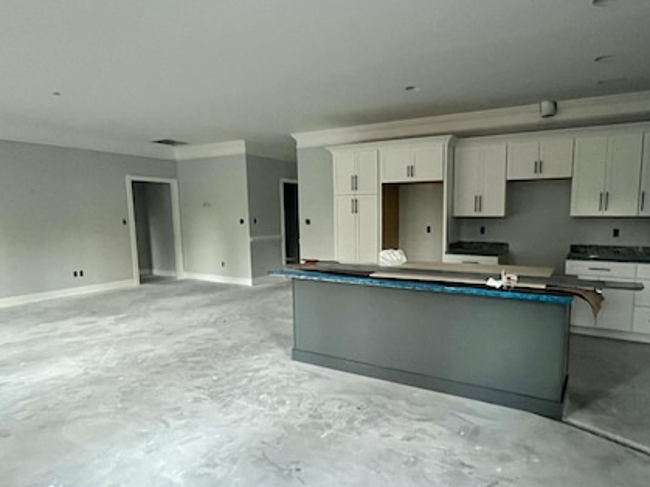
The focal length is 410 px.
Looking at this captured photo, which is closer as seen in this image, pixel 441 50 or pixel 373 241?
pixel 441 50

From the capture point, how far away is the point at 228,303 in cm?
633

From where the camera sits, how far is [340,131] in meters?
6.31

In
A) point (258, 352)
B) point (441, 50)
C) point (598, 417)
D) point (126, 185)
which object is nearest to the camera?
point (598, 417)

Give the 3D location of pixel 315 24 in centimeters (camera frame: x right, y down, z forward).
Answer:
(-3, -147, 287)

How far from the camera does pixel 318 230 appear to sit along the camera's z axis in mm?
6857

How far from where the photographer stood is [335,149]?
6.02 metres

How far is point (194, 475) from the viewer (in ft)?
7.23

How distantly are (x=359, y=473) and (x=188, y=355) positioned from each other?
246 centimetres

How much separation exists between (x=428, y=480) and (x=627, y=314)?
3267 millimetres

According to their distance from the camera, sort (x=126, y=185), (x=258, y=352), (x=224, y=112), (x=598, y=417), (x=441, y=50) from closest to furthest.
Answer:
(x=598, y=417) < (x=441, y=50) < (x=258, y=352) < (x=224, y=112) < (x=126, y=185)

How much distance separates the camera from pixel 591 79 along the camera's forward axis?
12.2ft

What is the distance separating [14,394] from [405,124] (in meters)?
5.01

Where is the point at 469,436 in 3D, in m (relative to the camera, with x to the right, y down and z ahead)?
(0.90, 1.19, 2.34)

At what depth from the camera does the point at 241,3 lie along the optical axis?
2671 millimetres

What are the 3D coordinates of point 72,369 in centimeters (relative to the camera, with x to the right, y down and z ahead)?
(-215, 112, 388)

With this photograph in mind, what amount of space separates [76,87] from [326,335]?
3.55 m

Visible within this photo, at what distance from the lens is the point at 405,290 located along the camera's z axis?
3125mm

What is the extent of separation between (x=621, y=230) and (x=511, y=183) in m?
1.41

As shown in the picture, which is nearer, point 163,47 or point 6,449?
point 6,449

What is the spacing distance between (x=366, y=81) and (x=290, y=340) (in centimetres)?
276

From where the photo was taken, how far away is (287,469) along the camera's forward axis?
7.15 ft

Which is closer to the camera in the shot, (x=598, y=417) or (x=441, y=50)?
(x=598, y=417)
